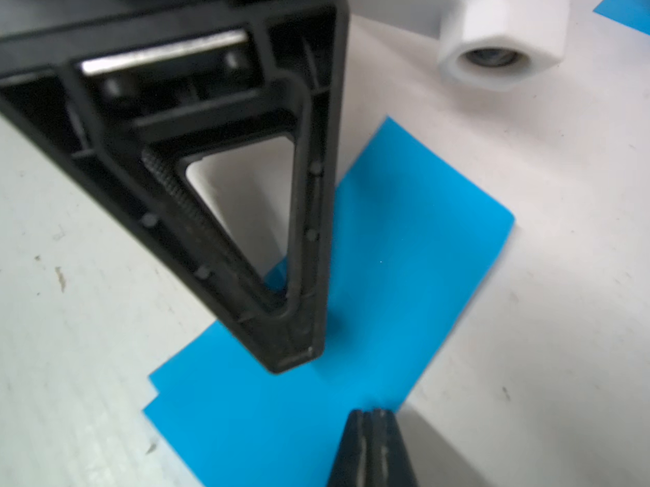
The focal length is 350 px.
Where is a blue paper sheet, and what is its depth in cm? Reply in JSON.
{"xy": [252, 427], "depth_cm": 10.1}
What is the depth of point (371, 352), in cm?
11.1
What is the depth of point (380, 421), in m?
0.09
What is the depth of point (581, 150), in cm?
15.7
